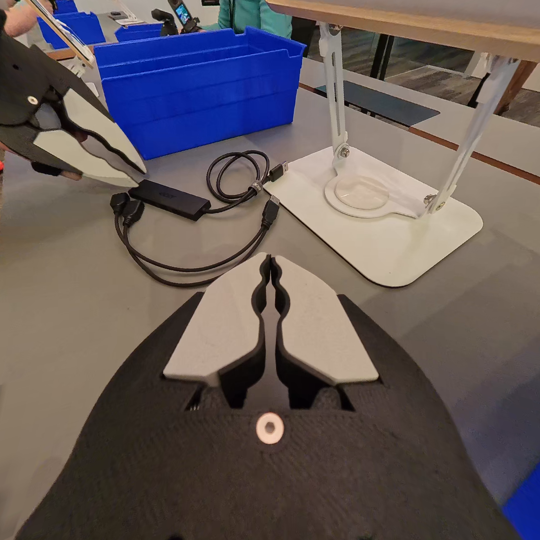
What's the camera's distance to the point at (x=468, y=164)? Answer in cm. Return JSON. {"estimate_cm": 31.8}
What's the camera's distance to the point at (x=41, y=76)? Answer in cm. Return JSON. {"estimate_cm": 20.4}
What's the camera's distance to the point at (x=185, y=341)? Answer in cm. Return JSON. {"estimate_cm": 7.4}
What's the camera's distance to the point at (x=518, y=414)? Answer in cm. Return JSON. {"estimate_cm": 14.6}
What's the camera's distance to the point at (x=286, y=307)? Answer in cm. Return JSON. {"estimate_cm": 9.0}
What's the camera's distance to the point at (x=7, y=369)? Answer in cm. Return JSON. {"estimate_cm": 17.2}
